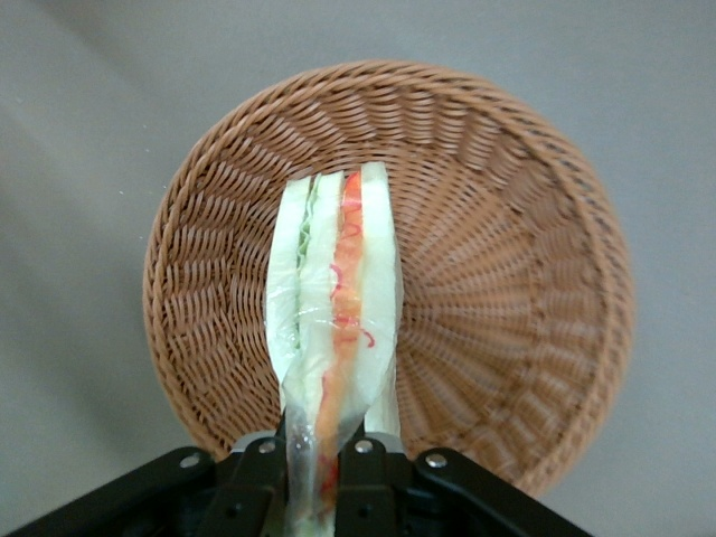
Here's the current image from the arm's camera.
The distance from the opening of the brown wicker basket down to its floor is 46 mm.
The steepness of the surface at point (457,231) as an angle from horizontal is 1°.
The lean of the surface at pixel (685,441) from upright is 90°.
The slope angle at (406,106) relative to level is 62°.
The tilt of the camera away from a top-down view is 11°.
